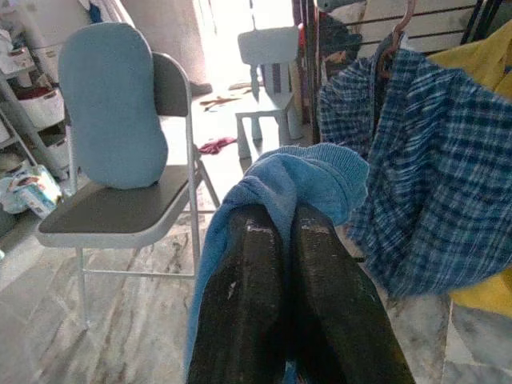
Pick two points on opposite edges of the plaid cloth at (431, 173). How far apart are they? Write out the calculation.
Real size ≈ 30.2 cm
Opposite edges: (398, 52), (462, 286)
Size in the image = √((462 - 398)² + (286 - 52)²) = 243 px
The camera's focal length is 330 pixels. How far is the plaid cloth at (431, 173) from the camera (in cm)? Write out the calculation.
Distance from the camera = focal length · real size / size in the image = 330 · 30.2 / 243 = 41.0 cm
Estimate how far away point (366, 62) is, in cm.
44.7
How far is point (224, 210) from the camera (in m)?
0.097
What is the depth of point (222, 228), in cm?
9.8
